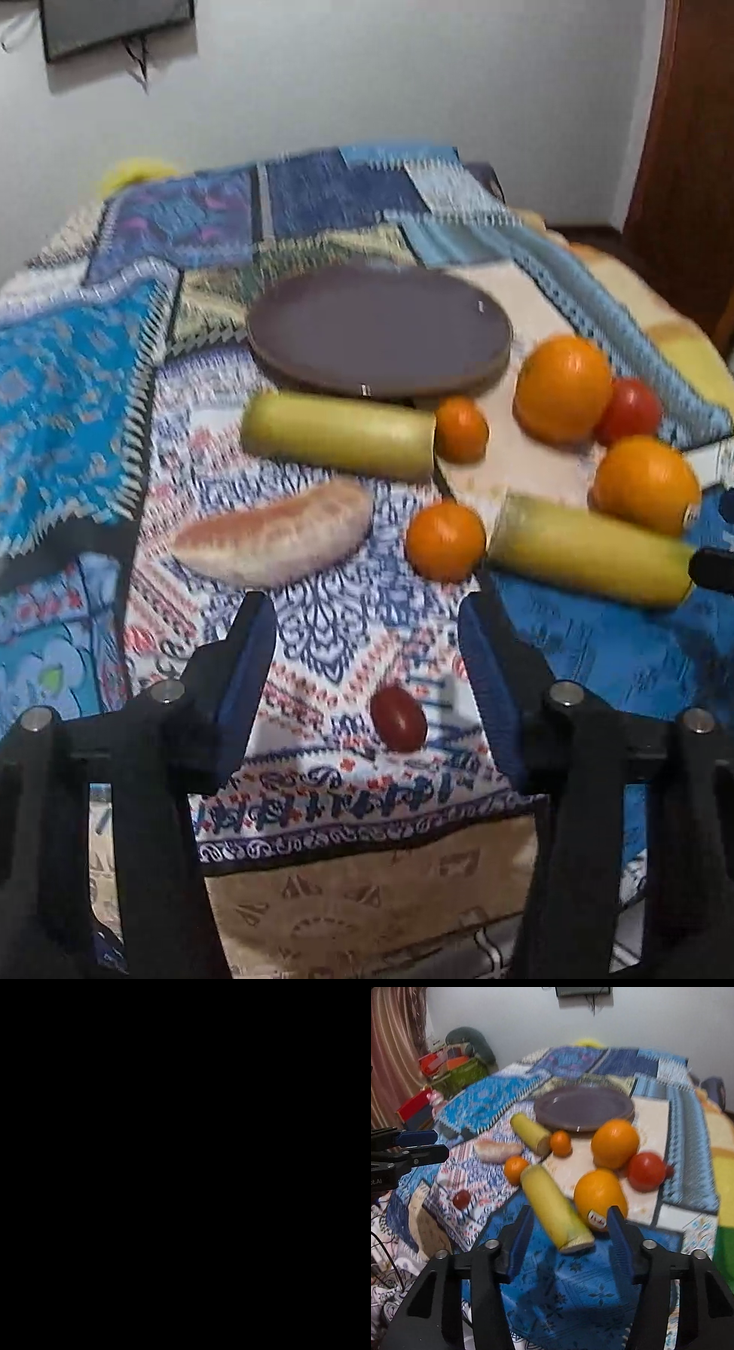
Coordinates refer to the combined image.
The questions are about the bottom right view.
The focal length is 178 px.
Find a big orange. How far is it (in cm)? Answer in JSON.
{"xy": [614, 1143], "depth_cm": 20.2}
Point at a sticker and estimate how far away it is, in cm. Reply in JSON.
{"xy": [597, 1219], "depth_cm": 15.1}
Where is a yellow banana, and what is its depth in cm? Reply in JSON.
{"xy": [556, 1207], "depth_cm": 17.0}
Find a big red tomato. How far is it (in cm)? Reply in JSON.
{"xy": [646, 1172], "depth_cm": 19.1}
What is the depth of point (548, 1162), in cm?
25.1
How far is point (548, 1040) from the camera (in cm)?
118.8
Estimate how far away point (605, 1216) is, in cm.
14.9
